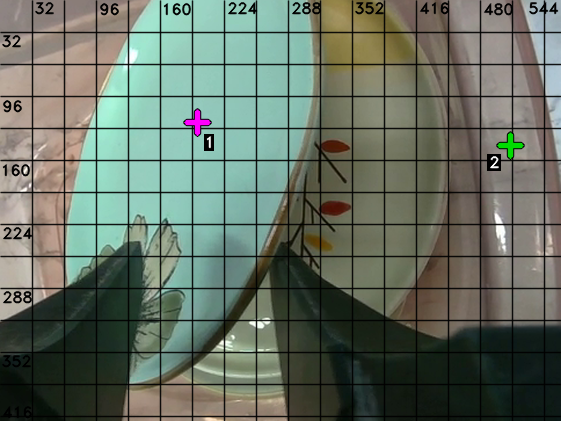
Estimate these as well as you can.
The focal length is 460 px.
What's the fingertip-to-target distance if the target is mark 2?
167 mm
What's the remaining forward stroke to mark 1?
60 mm
